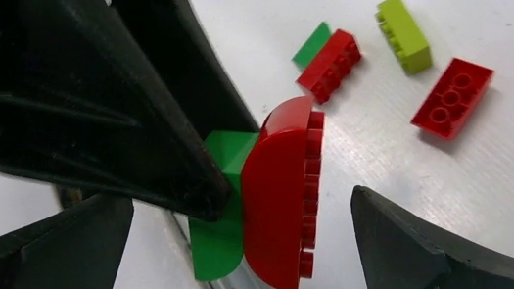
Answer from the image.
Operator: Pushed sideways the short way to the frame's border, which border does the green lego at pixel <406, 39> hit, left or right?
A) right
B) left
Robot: A
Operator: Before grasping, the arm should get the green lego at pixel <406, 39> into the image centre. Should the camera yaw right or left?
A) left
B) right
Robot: B
